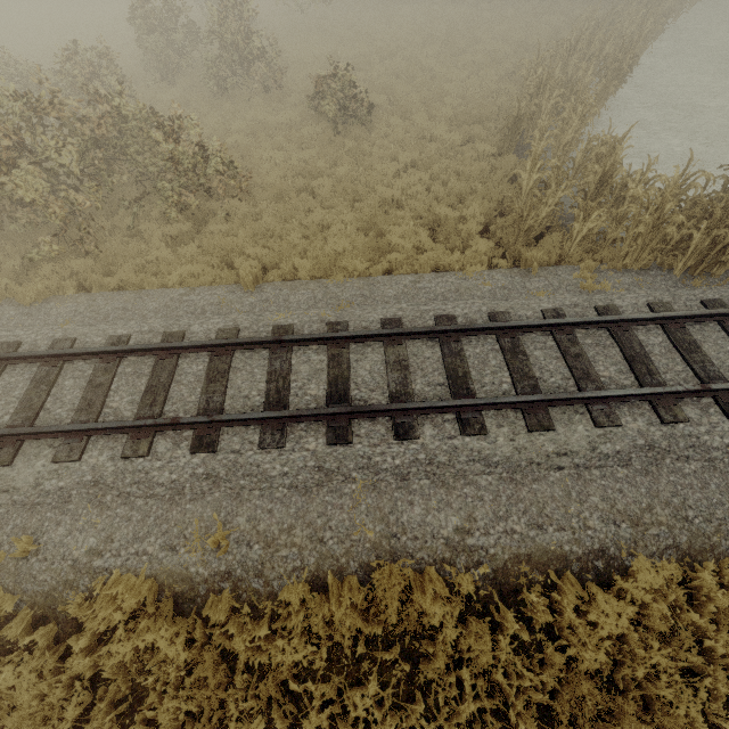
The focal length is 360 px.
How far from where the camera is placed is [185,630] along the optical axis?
15.2 feet

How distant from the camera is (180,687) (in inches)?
178

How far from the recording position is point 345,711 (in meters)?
4.34

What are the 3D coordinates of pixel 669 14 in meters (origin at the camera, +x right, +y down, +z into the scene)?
(14.93, -17.16, 17.86)

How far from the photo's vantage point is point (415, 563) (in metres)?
4.87

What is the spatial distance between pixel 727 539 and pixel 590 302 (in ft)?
14.0

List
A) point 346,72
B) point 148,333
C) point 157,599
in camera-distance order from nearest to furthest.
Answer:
point 157,599
point 148,333
point 346,72

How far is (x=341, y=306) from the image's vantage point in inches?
289

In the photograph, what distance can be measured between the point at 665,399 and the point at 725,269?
13.5 feet

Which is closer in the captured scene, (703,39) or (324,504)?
(324,504)

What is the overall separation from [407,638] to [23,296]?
9.60m

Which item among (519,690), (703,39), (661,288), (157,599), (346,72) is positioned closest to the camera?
(519,690)

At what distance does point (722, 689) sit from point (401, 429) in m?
4.65

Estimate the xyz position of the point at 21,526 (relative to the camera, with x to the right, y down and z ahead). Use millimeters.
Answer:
(-4851, 2293, 5148)

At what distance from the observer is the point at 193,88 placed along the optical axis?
15828mm

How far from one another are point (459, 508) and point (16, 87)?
19.2 metres

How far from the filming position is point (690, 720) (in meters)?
4.16

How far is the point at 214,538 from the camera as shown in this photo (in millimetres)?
4773

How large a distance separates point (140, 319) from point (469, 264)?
723cm

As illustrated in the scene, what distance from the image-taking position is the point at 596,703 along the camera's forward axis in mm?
4141

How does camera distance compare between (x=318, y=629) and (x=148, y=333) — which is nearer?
(x=318, y=629)

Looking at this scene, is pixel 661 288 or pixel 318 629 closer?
pixel 318 629
